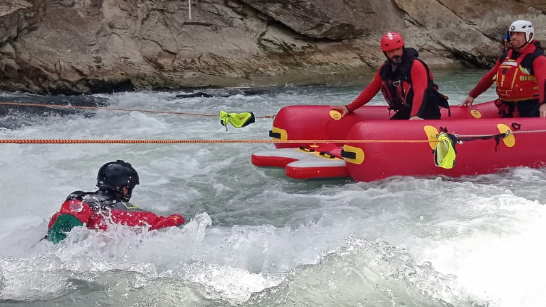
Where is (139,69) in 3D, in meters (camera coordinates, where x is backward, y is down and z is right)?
(-10.02, -1.18, -1.87)

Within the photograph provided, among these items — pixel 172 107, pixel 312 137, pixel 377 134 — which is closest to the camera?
pixel 377 134

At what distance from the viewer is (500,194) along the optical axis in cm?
464

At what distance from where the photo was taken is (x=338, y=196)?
490 centimetres

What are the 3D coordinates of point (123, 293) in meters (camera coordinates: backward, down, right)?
(-3.26, 0.64, -0.68)

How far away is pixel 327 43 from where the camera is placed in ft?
37.5

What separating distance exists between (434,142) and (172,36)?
644cm

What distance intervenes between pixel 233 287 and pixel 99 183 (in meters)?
0.95

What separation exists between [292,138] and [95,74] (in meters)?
4.79

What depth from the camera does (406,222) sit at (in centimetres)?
415

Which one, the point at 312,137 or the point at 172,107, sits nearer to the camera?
the point at 312,137

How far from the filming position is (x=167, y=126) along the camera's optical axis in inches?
296

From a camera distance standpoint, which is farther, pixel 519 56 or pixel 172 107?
pixel 172 107

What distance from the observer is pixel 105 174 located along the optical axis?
12.1 ft

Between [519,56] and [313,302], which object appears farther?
[519,56]

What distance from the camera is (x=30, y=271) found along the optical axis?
11.2 feet

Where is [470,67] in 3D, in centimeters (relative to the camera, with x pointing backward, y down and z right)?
(-1222, -154, 355)

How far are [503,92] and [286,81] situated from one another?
535cm

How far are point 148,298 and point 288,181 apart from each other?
2396mm

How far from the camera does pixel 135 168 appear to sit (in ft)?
19.5

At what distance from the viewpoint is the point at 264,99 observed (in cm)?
942

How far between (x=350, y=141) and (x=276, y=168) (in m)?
1.01

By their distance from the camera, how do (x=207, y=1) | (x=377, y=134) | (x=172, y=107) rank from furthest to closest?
(x=207, y=1), (x=172, y=107), (x=377, y=134)
